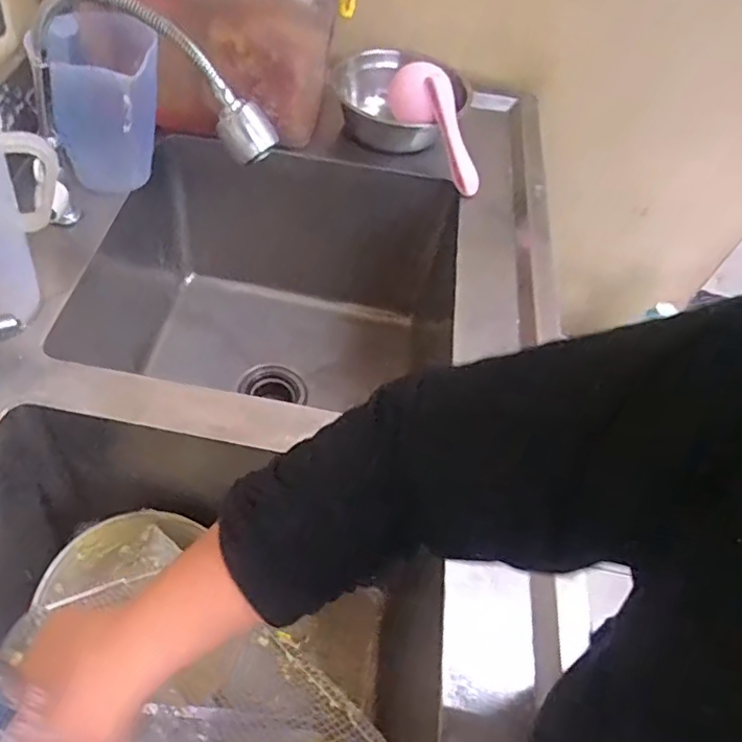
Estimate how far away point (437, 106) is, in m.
0.83
